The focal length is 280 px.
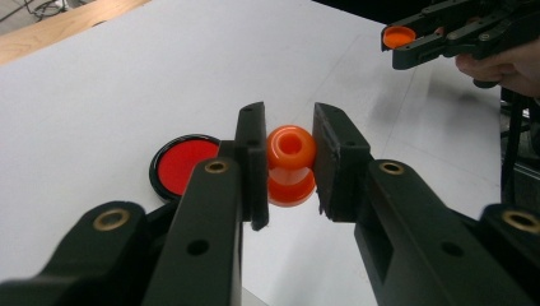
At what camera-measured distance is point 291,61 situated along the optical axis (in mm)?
350

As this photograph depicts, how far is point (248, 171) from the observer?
8.1 centimetres

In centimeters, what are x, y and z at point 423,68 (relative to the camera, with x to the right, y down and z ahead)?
(20.7, -11.5, 37.1)

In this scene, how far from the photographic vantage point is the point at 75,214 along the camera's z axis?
0.654ft

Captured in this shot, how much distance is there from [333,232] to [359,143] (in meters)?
0.14

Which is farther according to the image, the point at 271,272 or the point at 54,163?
the point at 54,163

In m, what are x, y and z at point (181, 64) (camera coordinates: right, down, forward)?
(-0.104, -0.104, 0.324)

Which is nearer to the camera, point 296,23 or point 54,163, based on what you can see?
point 54,163

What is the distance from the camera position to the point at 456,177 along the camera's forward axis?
257 millimetres

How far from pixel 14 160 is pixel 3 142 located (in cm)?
2.6

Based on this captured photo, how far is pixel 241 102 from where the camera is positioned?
11.54 inches

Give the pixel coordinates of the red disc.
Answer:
(186, 166)

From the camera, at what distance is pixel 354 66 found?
0.36 meters

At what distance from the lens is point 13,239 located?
18.5cm

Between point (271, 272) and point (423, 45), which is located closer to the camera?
point (271, 272)

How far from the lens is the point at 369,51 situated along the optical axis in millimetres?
385

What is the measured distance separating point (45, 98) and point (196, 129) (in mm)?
154

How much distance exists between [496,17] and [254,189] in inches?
10.63
